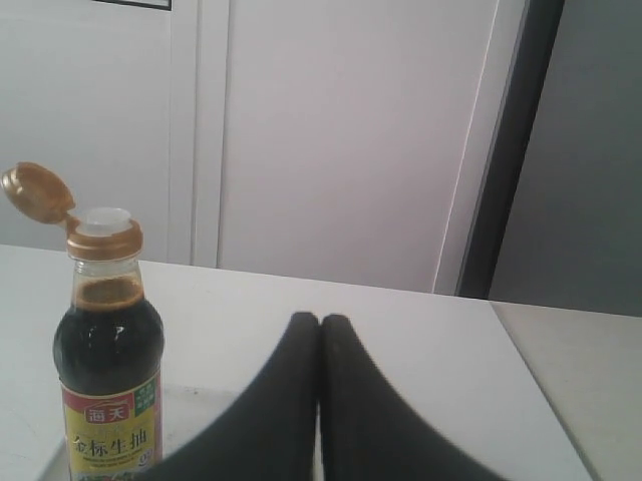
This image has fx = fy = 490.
The left/right displacement of the dark liquid relative to the tool tip is 4.9 inches to the left.
The fingertips would come level with the cap seen at x=105, y=234 after a forward move of 6.5 inches.
Measured along the approach axis, the fingertips are short of the dark liquid by 6.2 inches.
Compared with the jaws, the cap seen at x=105, y=234 is off to the left.
